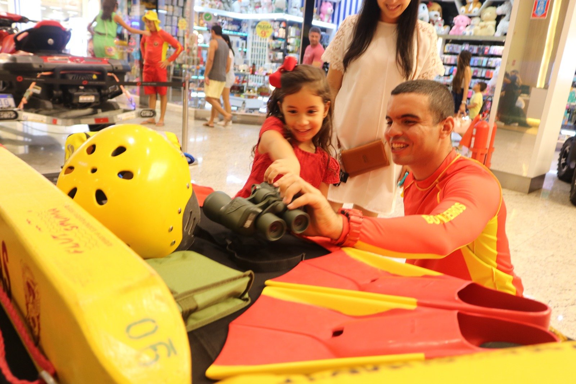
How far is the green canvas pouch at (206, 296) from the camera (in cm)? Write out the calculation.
Opposite edges: (174, 251), (215, 320)
Physical size ≈ 15.7 cm
Size in the image = √((215 − 174)² + (320 − 251)²) = 80 px
Focal length ≈ 450 px
Distance from the camera = focal length × physical size ÷ size in the image = 450 × 15.7 ÷ 80 = 88.3 cm
